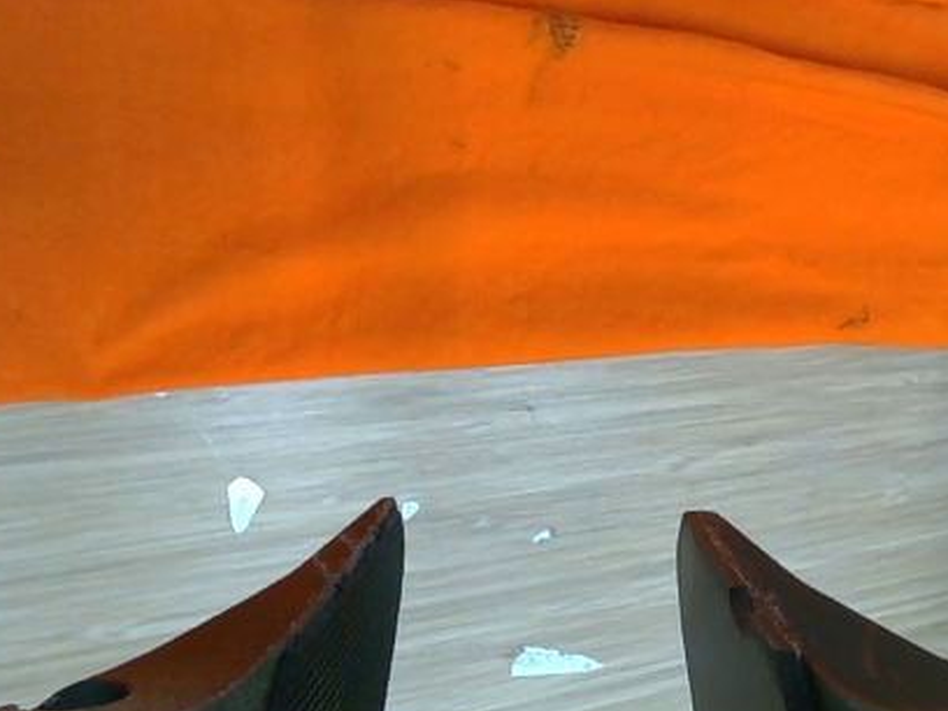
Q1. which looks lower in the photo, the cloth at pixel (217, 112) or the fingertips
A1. the fingertips

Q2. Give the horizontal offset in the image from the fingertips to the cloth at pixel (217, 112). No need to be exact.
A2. 8cm left

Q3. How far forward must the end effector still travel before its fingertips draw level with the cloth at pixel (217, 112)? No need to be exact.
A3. 10cm

